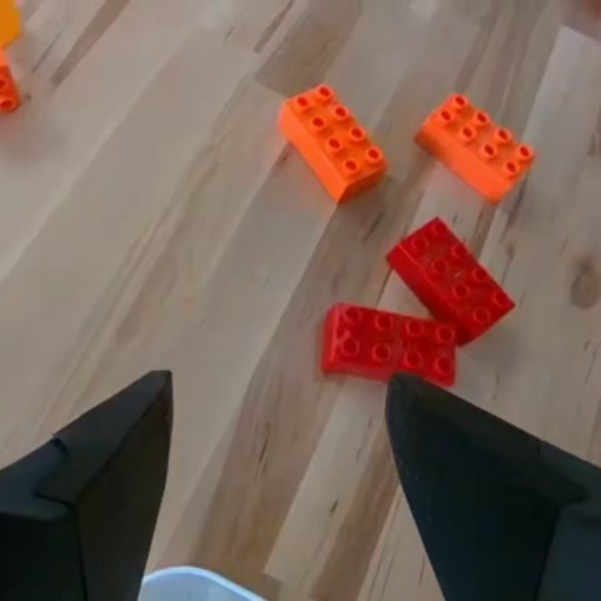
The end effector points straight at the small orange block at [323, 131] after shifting 3.6 cm right and 4.4 cm up.
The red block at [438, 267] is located 20.6 cm from the end effector's fingertips.
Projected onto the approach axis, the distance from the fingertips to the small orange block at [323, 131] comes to 22.6 cm.
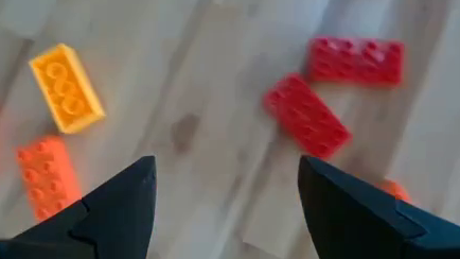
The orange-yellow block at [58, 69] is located 21.1 cm from the end effector's fingertips.
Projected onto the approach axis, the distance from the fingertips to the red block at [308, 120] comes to 13.2 cm.
